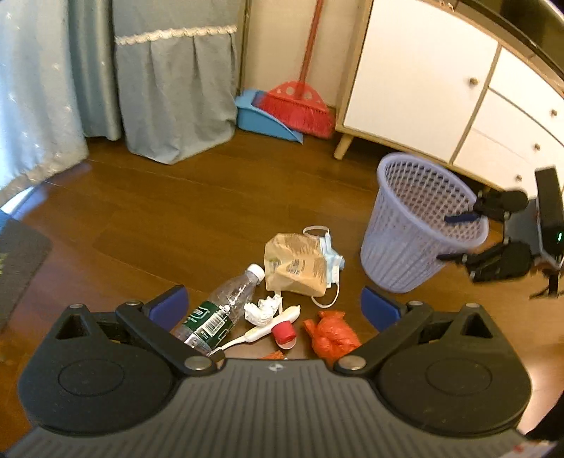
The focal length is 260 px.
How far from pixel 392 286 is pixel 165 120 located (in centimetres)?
67.2

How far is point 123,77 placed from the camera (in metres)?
0.524

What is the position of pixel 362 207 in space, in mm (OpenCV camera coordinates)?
(214, -42, 660)

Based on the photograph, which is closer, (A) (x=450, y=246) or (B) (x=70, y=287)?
(A) (x=450, y=246)

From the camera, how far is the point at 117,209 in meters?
0.545

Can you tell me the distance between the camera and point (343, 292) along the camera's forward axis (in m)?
0.484

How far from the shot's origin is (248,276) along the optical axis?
432mm

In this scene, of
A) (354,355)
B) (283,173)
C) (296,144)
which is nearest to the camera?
(354,355)

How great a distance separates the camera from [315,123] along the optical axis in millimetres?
847

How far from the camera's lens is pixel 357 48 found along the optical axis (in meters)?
0.539

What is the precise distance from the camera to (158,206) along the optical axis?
1.868ft

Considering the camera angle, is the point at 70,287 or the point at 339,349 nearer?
the point at 339,349

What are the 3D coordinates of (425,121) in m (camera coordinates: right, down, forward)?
(0.406, -0.286, 0.617)

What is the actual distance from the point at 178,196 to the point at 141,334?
0.575 metres

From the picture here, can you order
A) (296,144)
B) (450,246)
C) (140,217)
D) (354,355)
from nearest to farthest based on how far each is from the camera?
1. (354,355)
2. (450,246)
3. (140,217)
4. (296,144)

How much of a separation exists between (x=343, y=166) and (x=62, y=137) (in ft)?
2.753

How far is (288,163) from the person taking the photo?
29.49 inches

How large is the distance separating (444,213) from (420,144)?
11.59 inches

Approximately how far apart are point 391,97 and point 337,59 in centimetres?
31.3

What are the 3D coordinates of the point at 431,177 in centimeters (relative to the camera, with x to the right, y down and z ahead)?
(30.6, -9.4, 46.8)

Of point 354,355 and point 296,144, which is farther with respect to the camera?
point 296,144

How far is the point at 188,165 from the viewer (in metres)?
0.684

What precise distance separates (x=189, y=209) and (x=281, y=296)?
0.287m
